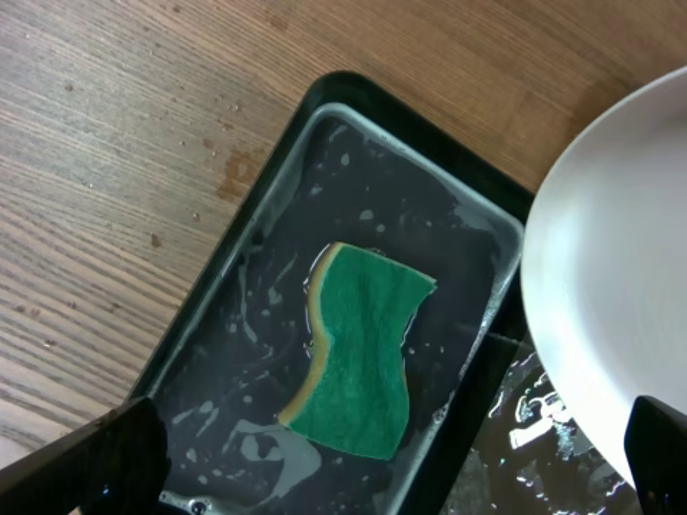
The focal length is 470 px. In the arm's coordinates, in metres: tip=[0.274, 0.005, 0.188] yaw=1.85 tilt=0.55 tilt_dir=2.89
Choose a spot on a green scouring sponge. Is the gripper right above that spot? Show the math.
Green scouring sponge: at (345, 412)
Going straight down, the gripper lands at: (299, 317)
Offset right in the image ≈ 0.025 m
Offset up in the image ≈ -0.056 m
Image right, in the arm's axes = (cos(yaw), sin(yaw)) = (cos(1.85), sin(1.85)) = (-0.276, 0.961)
Image up, in the arm's axes = (-sin(yaw), cos(yaw)) = (-0.961, -0.276)
Move = offset right × image right + offset up × image up = 0.025 × (-0.276, 0.961) + (-0.056) × (-0.961, -0.276) = (0.047, 0.039) m
Goal = tip + move = (0.274, 0.005) + (0.047, 0.039) = (0.321, 0.044) m
Length of the move = √(0.047² + 0.039²) = 0.061 m
Lined up (within 0.02 m)? 0.061 ≥ 0.02, so no
